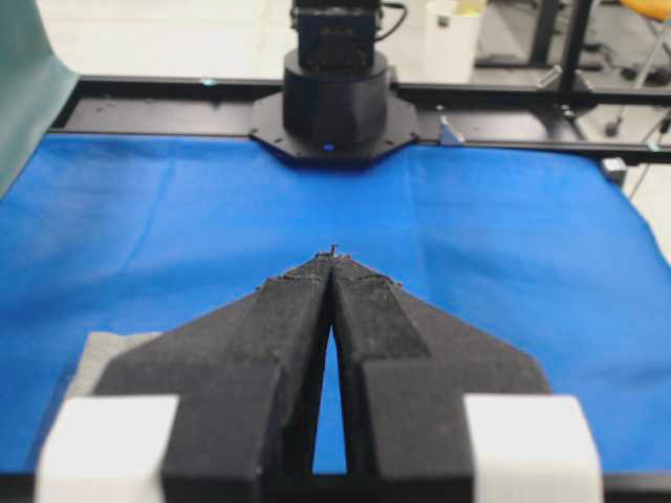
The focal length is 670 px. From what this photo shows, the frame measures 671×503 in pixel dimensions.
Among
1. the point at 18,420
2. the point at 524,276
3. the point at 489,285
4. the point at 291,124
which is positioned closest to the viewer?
the point at 18,420

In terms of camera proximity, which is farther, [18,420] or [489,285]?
[489,285]

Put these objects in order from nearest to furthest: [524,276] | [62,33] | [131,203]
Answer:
[524,276]
[131,203]
[62,33]

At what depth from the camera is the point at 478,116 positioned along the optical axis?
0.892 m

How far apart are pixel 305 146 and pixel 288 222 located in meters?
0.143

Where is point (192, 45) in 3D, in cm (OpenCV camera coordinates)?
(-48.6, -74.7, 247.0)

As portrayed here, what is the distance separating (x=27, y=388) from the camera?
91 millimetres

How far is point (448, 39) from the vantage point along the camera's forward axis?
2.431m

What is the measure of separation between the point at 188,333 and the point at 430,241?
1.930 ft

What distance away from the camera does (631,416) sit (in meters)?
0.087

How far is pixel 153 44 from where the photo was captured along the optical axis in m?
2.461

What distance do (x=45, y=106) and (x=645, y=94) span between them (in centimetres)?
80.6

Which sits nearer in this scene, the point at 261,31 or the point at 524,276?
the point at 524,276

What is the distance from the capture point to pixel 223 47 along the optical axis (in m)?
2.456

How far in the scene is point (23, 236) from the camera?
649 mm

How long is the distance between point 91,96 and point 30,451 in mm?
915

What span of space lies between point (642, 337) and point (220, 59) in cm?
238.5

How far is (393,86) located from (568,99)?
24.9 centimetres

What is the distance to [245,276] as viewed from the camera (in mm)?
603

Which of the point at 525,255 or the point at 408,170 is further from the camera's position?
the point at 408,170

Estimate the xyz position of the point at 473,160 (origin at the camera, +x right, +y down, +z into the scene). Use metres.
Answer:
(0.178, -0.102, 0.792)

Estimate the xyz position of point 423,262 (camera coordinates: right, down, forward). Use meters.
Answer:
(0.093, 0.015, 0.624)

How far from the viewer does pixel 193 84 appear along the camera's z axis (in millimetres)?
931
